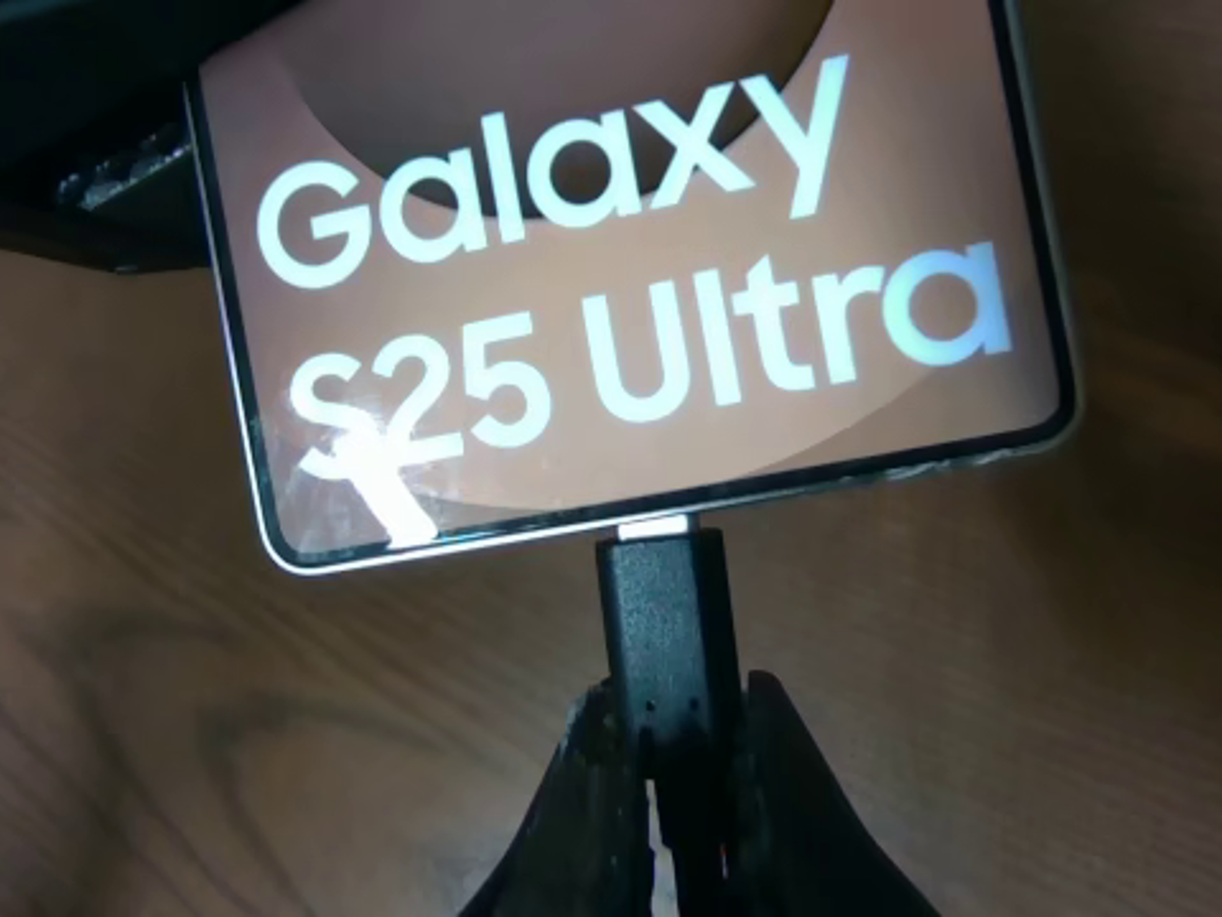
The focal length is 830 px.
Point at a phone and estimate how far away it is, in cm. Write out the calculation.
Pixel: (630, 240)
Endpoints: (222, 303), (1041, 164)
Span in the image = √((1041 − 222)² + (303 − 164)²) = 831 px
True span ≈ 7.6 cm
Depth = focal length × true span / span in the image = 830 × 7.6 / 831 = 7.6 cm
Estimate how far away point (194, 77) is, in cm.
8.1
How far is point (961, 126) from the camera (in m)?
0.070
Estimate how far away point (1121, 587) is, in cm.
25.3
